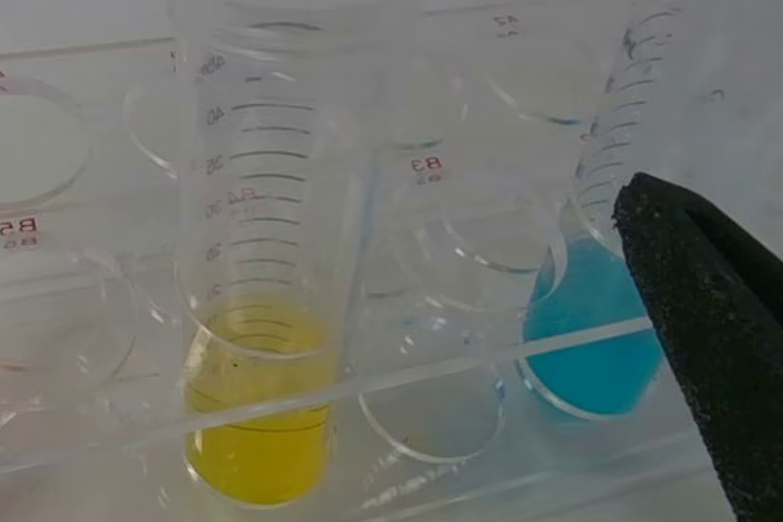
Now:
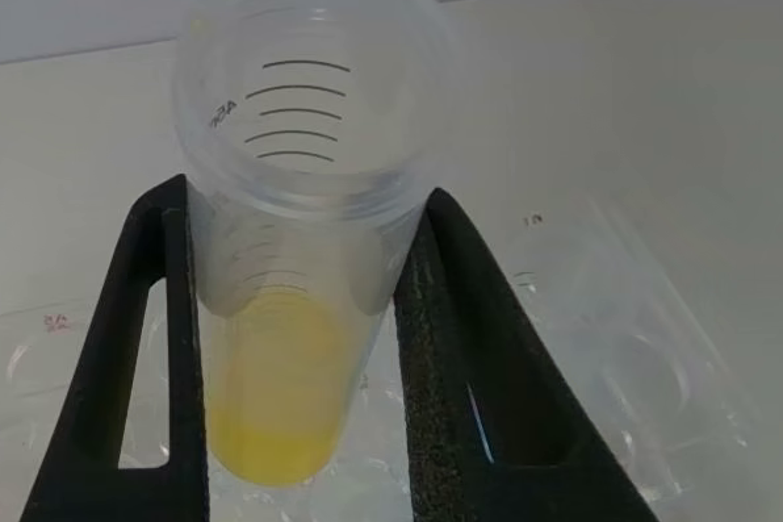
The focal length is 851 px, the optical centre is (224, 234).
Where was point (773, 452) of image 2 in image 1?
out of view
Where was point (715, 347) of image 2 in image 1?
out of view
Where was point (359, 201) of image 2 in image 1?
moved
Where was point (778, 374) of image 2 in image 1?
out of view
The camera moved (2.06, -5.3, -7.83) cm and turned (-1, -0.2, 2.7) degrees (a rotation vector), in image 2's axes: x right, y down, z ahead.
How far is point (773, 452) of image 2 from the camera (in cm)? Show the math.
Same point in image 1: out of view, so can't triangulate
Depth ≈ 30.8 cm
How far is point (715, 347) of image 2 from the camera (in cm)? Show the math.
Same point in image 1: out of view, so can't triangulate
Depth ≈ 33.3 cm
